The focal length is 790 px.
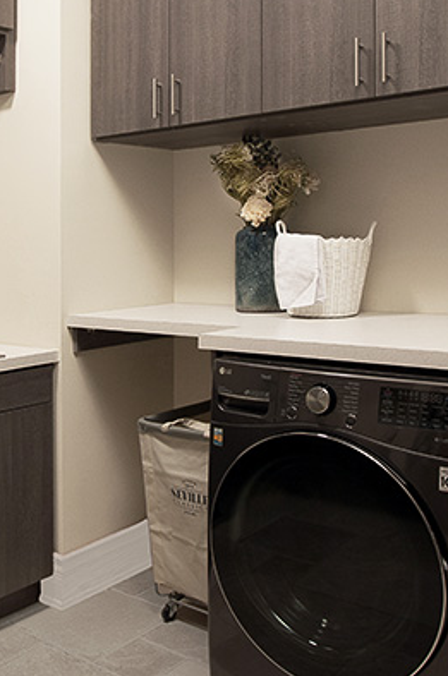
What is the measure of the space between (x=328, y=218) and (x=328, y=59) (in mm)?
663

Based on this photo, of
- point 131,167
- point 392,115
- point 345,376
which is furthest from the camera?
point 131,167

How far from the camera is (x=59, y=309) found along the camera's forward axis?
8.41 feet

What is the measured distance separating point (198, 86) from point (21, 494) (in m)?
1.40

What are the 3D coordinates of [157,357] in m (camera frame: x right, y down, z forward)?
(-0.26, 0.07, 3.03)

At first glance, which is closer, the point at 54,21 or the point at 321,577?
the point at 321,577

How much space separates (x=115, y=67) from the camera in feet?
8.33

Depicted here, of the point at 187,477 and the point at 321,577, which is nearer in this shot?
the point at 321,577

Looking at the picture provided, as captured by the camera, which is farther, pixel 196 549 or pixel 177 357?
pixel 177 357

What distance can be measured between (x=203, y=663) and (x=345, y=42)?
5.76 feet

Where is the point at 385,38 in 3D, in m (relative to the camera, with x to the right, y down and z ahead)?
(0.41, -0.76, 1.96)

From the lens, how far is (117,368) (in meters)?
2.84

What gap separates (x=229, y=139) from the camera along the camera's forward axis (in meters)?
2.74

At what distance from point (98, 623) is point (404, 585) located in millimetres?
1207

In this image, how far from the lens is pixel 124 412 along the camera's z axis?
290 cm

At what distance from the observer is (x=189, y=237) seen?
3.00 metres

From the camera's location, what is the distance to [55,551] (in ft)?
8.71

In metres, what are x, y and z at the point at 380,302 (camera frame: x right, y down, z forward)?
(0.49, -0.12, 2.54)

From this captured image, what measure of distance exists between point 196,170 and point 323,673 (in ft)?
5.97

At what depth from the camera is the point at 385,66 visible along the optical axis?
6.46 ft

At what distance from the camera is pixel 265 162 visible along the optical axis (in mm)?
2496

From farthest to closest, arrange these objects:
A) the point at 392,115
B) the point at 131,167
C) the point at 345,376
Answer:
the point at 131,167, the point at 392,115, the point at 345,376

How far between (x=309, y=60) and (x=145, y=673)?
5.72 feet
